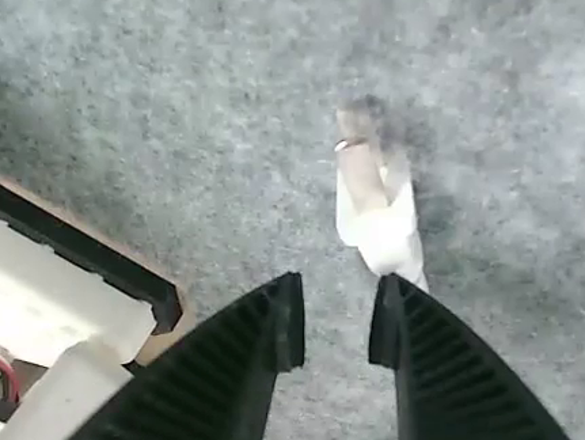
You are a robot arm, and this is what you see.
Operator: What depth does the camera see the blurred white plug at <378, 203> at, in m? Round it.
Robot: Its depth is about 0.13 m.
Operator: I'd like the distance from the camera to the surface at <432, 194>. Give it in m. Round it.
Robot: It's 0.13 m away.
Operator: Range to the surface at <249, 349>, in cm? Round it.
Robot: 11 cm.
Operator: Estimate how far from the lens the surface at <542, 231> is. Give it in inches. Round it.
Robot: It's roughly 5 in from the lens.
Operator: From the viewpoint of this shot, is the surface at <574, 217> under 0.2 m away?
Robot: Yep.
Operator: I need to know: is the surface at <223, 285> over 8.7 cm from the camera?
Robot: Yep.
